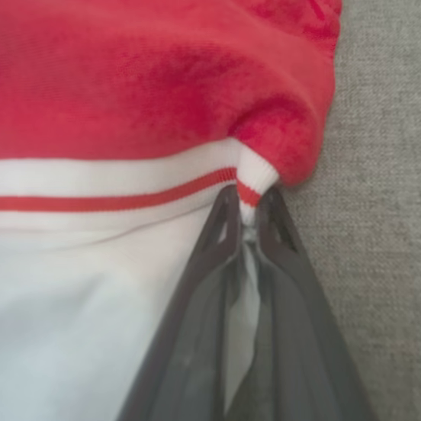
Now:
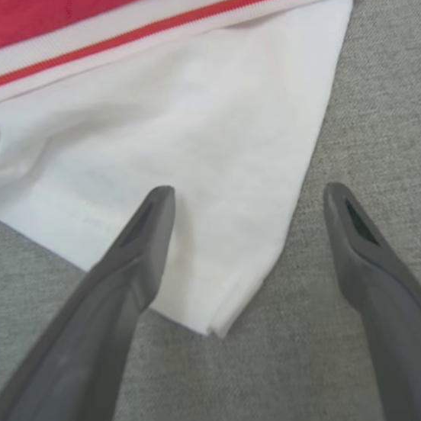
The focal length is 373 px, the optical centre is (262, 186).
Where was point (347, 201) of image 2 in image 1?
moved
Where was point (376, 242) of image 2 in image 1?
on the gripper
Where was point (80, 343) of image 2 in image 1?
on the gripper
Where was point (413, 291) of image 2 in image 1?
on the gripper
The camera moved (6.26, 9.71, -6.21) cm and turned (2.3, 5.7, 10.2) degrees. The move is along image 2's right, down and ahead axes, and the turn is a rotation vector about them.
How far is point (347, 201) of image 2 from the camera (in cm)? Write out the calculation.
Same point in image 1: it moved, so can't triangulate
Depth ≈ 9.9 cm
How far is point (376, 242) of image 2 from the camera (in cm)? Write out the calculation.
Same point in image 1: it moves with the camera, so can't triangulate
Depth ≈ 8.7 cm
